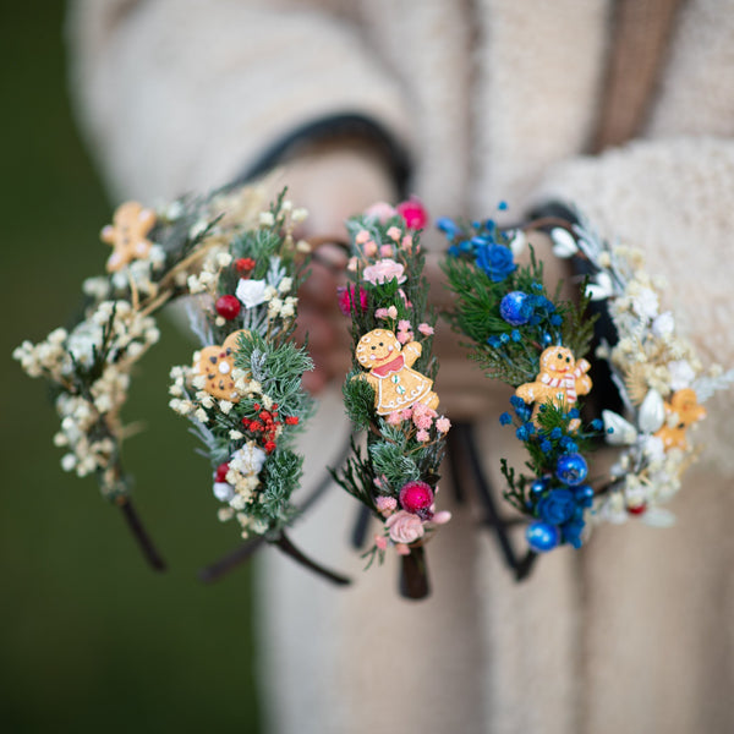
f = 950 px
how long is the gingerbread man cookie @ (x=394, y=372)
A: 0.019 m
B: 0.012 m
C: 0.031 m
C: 0.031 m
Before I do anything, I need to know how wide the flower headband @ (x=219, y=376) is.
A: 0.125 m
B: 0.066 m
C: 0.235 m
A: 0.125 m
Depth of the gingerbread man cookie @ (x=394, y=372) from the viewer?
A: 1.389 m
B: 3.019 m
C: 0.639 m
D: 0.294 m
D: 0.294 m
how far away is the christmas headband @ (x=393, y=388) from the camera in this shot
A: 0.293 m
B: 0.146 m
A: 0.293 m
